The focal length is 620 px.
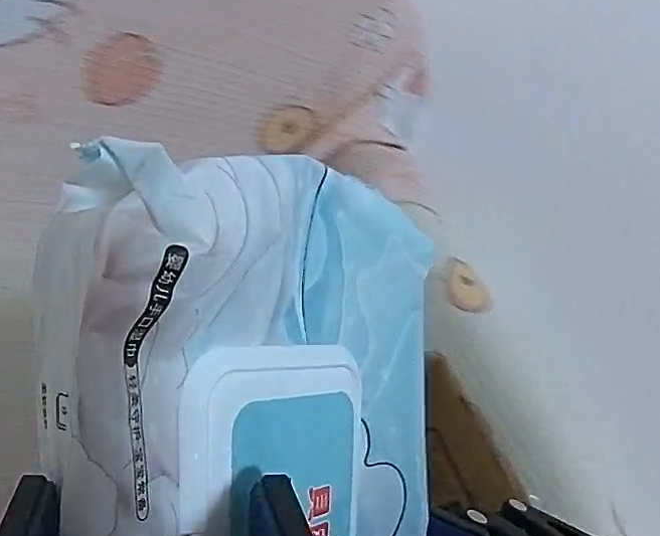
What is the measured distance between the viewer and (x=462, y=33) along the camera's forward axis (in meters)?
0.70

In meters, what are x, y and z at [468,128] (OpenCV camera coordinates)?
(0.165, -0.161, 0.693)

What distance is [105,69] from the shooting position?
463 mm

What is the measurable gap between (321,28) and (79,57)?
0.872 ft

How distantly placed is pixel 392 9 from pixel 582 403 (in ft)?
1.52

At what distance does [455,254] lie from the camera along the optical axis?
60.5 centimetres

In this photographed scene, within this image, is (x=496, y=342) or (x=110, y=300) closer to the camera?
(x=110, y=300)

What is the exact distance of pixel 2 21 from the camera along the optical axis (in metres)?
0.37

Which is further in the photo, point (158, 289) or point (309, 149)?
point (309, 149)

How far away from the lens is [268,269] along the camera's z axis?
13.2 centimetres

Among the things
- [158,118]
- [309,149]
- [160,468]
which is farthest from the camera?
[309,149]

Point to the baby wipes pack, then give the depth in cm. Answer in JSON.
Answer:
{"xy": [227, 471], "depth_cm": 11.9}

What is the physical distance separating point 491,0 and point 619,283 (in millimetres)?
351

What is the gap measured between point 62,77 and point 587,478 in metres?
0.56

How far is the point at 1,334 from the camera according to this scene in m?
0.41

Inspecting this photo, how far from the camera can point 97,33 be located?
438 mm

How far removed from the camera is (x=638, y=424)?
55.9 cm

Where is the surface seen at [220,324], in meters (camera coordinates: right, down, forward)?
(-0.022, 0.011, 0.122)
